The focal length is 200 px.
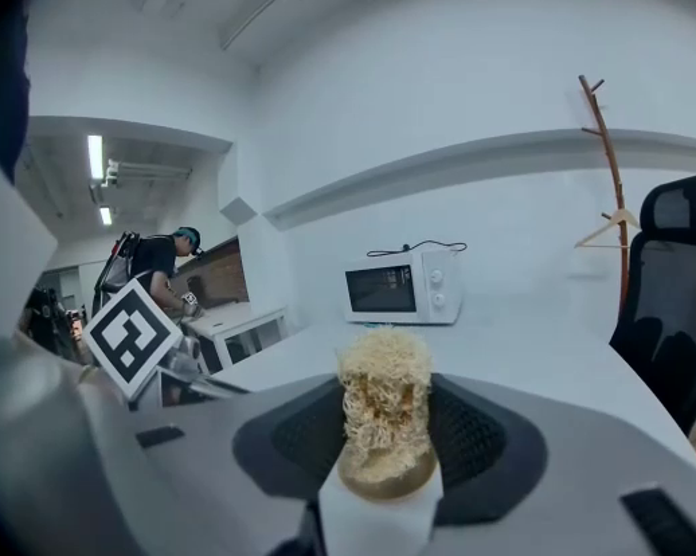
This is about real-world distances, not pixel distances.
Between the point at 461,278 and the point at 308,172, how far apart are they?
118.2 centimetres

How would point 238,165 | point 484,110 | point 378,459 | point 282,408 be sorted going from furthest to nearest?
point 238,165 > point 484,110 > point 378,459 > point 282,408

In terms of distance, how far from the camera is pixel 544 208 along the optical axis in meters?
0.66

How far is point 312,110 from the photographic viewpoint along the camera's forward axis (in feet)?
3.97

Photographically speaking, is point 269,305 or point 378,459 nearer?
point 378,459

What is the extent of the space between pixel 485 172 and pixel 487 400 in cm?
112.9

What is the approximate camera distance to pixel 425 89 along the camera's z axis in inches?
30.63

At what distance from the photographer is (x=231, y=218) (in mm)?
1804

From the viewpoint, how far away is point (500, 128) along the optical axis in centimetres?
61.8

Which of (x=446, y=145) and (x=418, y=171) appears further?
(x=418, y=171)

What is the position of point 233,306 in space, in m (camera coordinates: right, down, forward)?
(-1.076, 0.266, 1.816)

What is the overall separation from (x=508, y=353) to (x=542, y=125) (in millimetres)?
982

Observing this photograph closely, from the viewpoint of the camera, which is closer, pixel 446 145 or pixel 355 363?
pixel 355 363

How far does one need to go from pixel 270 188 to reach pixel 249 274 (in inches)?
31.63

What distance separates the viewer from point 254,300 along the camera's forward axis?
6.152ft

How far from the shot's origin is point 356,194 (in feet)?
4.14

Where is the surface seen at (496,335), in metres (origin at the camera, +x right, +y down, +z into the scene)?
(0.400, 0.161, 0.452)

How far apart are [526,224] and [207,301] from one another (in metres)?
3.94

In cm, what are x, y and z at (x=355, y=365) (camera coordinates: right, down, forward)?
(0.3, 4.4, 9.7)

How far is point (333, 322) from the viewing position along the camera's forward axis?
884mm

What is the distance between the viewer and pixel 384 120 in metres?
0.94

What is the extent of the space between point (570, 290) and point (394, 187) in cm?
111.5

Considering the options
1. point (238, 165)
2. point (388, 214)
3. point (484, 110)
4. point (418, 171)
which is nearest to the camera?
point (484, 110)
